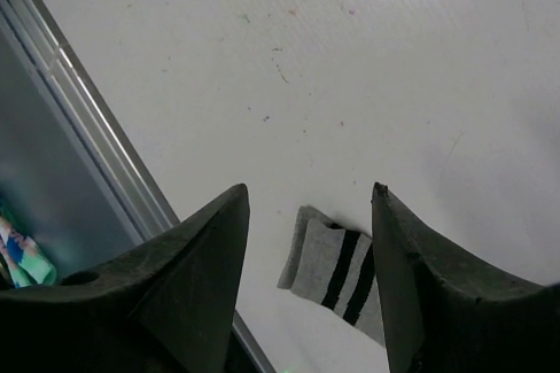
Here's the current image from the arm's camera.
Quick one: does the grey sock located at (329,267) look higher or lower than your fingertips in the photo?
The grey sock located at (329,267) is lower in the photo.
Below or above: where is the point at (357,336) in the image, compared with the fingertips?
The point at (357,336) appears below the fingertips in the image.
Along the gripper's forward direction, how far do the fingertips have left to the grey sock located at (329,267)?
For the fingertips to be even with the grey sock located at (329,267), the arm must advance 4.8 cm.
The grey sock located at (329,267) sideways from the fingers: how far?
Centering the tool tip on the grey sock located at (329,267) calls for a sideways translation of 0.8 cm to the right.
